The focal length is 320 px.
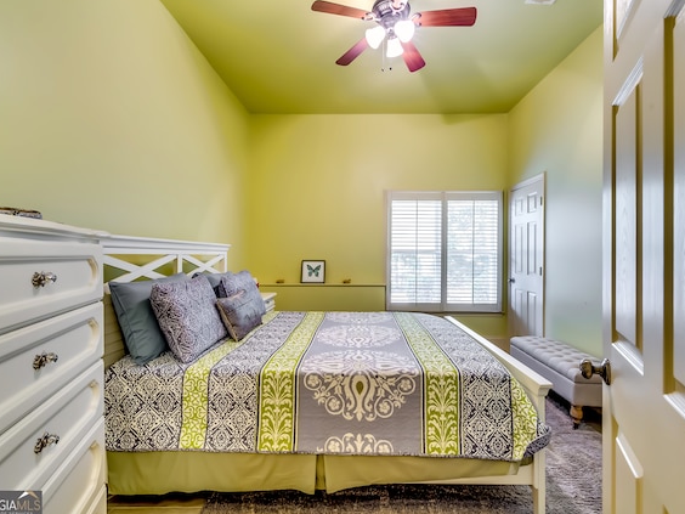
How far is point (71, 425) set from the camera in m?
0.97

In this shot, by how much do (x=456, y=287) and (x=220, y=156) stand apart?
3.11 metres

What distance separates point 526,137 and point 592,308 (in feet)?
6.53

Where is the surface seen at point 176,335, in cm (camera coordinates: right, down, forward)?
(-81, 39, 159)

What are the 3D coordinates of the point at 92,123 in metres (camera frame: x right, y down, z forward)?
(-1.31, -0.70, 1.73)

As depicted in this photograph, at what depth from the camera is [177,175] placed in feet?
8.23

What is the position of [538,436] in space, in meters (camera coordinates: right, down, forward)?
(0.87, 0.79, 1.37)

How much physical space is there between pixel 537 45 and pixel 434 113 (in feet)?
4.56

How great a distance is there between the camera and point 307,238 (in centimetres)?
409

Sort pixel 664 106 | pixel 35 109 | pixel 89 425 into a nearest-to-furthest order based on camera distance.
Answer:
pixel 664 106, pixel 89 425, pixel 35 109

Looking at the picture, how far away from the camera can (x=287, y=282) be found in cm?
408

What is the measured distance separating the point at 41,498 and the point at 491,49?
361cm

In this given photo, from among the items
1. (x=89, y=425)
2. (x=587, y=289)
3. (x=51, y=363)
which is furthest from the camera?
(x=587, y=289)

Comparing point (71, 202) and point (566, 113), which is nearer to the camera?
point (71, 202)

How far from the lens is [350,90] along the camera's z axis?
3.40 meters

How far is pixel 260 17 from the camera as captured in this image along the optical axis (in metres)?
2.36

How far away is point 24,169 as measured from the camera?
54.1 inches

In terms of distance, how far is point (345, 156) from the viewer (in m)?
4.03

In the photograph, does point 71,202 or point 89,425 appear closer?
point 89,425

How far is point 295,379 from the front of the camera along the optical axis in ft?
4.79

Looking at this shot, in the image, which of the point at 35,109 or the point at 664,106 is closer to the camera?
the point at 664,106

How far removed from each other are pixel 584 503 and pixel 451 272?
2688mm

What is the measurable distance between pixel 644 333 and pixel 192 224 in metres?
2.86
